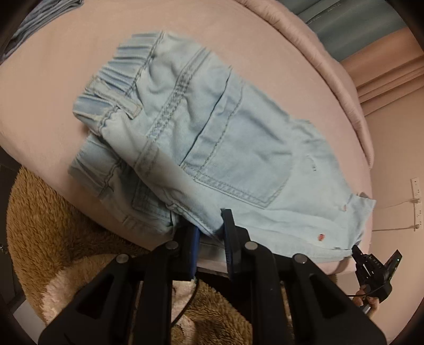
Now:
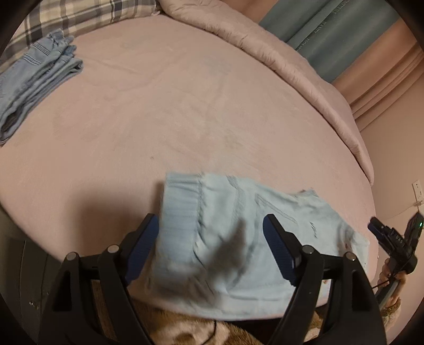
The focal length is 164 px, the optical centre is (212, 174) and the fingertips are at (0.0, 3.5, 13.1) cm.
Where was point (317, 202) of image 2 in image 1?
[315, 132]
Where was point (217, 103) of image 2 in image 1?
[208, 28]
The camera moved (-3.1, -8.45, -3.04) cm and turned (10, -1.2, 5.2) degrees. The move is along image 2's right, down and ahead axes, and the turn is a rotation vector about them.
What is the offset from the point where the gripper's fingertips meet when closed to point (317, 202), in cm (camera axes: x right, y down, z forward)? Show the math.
Same point in image 1: (315, 132)
Lens distortion: too large to triangulate
Estimated depth ~ 23.6 cm
Right of the camera ~ 18.0 cm
Down from the camera ~ 4.8 cm
From the fingertips = (right, down, depth) - fingertips = (18.0, 4.8, 23.6) - (0.0, 3.5, 13.1) = (18.0, 1.3, 10.5) cm
Between the fingers? no
